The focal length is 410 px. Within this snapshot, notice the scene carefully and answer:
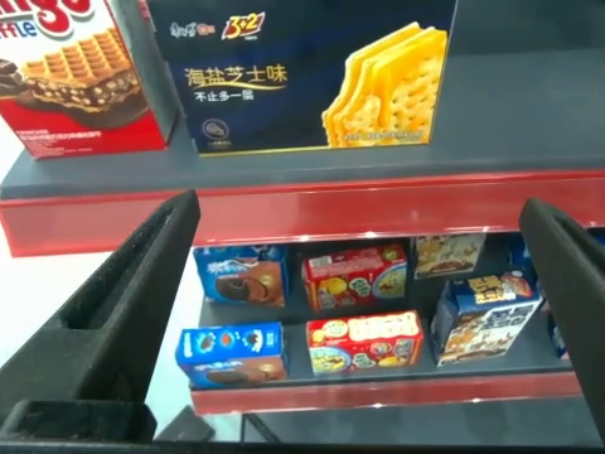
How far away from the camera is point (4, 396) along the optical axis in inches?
2.71

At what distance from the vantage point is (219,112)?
26.1 cm

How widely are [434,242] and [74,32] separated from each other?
50.2cm

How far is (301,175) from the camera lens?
27.5 cm

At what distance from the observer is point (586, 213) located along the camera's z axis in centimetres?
27.9

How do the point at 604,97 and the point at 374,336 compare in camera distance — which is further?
the point at 374,336

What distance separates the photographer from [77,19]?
23.0cm

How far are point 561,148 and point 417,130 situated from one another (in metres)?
0.10

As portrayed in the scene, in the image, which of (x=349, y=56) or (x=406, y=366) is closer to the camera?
(x=349, y=56)

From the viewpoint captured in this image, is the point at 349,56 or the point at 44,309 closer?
the point at 349,56

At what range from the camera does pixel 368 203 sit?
0.27 m

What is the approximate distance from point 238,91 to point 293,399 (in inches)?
19.54

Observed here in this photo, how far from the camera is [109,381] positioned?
0.08 metres

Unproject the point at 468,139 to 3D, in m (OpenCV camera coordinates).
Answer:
(0.114, -0.060, 0.286)

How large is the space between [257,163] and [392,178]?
89 millimetres

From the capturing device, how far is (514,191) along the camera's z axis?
0.27 meters

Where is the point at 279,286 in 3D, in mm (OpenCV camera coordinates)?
(-35, 91, 643)
